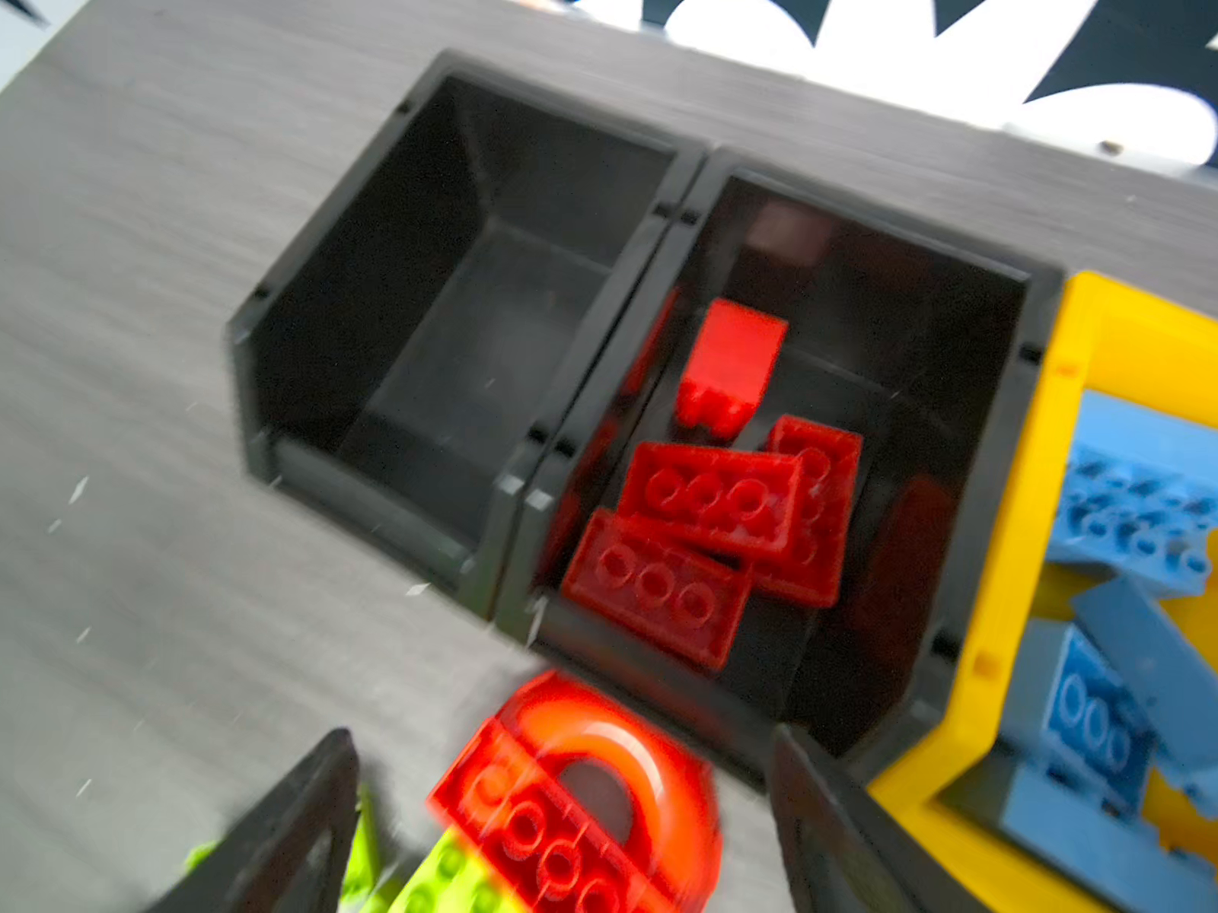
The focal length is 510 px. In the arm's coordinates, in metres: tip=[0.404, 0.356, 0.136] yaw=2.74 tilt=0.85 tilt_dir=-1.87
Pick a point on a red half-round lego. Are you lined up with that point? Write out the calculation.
Red half-round lego: pixel (581, 797)
Spot straight below the gripper: (594, 714)
Offset right in the picture ≈ -0.006 m
Offset up in the picture ≈ -0.029 m
Picture right, in the arm's axes = (cos(yaw), sin(yaw)) = (cos(2.74), sin(2.74)) = (-0.920, 0.391)
Picture up, in the arm's axes = (-sin(yaw), cos(yaw)) = (-0.391, -0.920)
Move = offset right × picture right + offset up × picture up = -0.006 × (-0.920, 0.391) + (-0.029) × (-0.391, -0.920) = (0.017, 0.024) m
Target = tip + move = (0.404, 0.356) + (0.017, 0.024) = (0.421, 0.380) m
Distance to move = √(0.017² + 0.024²) = 0.029 m
Lined up (within 0.02 m)? 0.029 ≥ 0.02, so no
